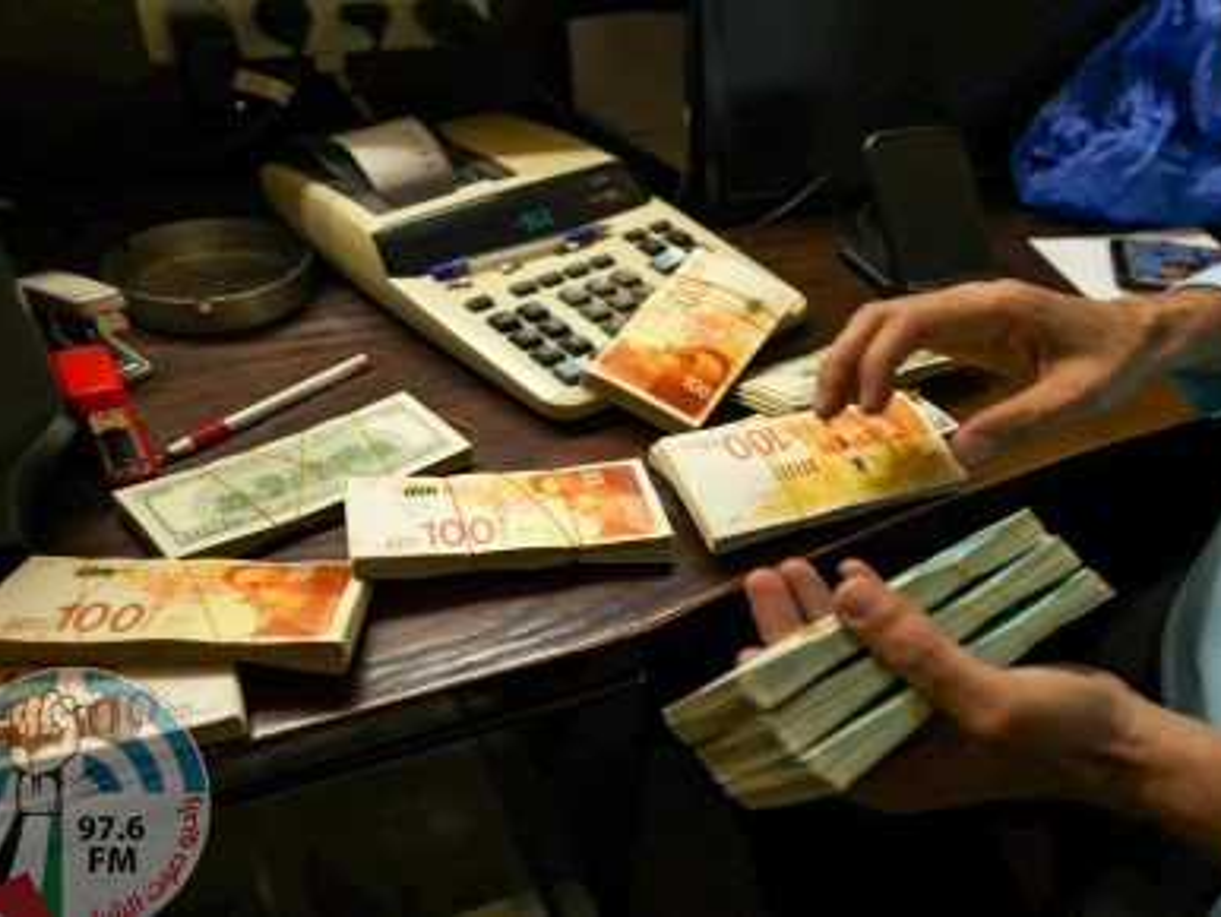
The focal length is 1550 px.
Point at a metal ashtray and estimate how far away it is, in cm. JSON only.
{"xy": [210, 276], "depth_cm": 76.0}
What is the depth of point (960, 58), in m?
0.89
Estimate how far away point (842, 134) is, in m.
0.88
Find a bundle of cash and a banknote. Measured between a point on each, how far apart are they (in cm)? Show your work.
Bundle of cash: at (858, 697), depth ≈ 55.2 cm
Banknote: at (172, 611), depth ≈ 54.3 cm
Offset across the image ≈ 24.3 cm
Depth offset = 55.2 - 54.3 = 0.9 cm
Straight-line distance = √(offset across the image² + depth offset²) = √(24.3² + 0.9²) = 24.3 cm
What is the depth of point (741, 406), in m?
0.68
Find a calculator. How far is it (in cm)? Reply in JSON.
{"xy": [491, 241], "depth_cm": 75.1}
